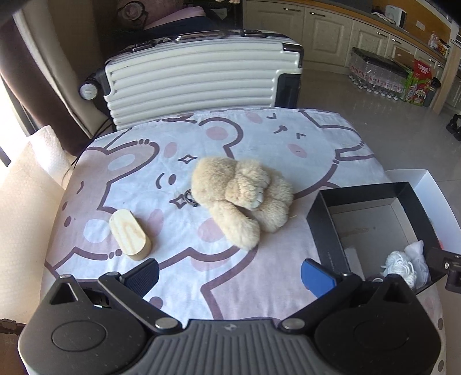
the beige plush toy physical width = 13.6 cm
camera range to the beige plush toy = 28.6 cm
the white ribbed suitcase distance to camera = 39.5 cm
